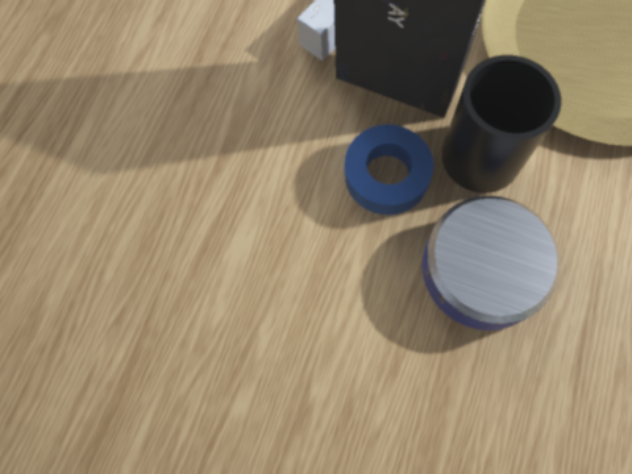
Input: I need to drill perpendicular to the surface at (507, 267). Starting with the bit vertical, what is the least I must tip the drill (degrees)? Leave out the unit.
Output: 0
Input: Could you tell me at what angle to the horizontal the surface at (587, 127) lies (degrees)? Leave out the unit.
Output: 20
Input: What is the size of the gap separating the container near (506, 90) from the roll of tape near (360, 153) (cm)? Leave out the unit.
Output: 1
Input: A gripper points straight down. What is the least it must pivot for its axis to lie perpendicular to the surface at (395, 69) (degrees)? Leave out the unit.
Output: 90
